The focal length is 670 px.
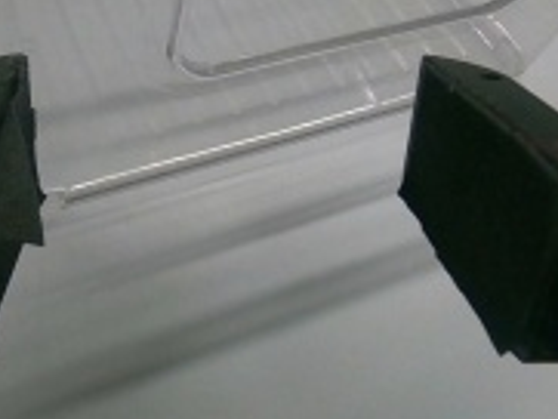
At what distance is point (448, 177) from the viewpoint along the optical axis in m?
0.10

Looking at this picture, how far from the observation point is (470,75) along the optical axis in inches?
4.12

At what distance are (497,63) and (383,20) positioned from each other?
3.5cm

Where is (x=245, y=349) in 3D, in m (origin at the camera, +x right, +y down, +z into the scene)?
(-0.008, 0.029, 0.144)

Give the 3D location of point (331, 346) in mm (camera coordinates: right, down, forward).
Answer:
(11, 29, 150)

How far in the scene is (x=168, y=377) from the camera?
0.450ft

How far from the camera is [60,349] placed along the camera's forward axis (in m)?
0.13

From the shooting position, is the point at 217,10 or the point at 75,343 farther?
the point at 217,10

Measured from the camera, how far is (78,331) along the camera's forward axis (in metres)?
0.14

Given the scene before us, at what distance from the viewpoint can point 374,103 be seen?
18.4cm

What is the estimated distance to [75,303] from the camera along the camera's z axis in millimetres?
139

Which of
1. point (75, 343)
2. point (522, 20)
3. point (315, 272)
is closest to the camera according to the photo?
point (75, 343)

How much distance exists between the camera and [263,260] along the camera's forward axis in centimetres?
15.5

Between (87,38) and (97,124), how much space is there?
0.04 meters

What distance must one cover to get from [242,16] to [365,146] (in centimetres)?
5.1

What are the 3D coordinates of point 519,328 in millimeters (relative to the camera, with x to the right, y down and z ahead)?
(30, 15, 92)

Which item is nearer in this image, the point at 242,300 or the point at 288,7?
the point at 242,300

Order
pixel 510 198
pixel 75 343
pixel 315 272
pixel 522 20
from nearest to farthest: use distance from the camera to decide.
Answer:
pixel 510 198
pixel 75 343
pixel 315 272
pixel 522 20

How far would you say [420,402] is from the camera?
5.89 inches

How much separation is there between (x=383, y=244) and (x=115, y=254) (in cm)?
6.4

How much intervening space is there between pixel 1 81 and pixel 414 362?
10.6cm

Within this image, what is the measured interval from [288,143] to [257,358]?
0.06 m

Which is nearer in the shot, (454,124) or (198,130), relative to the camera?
(454,124)
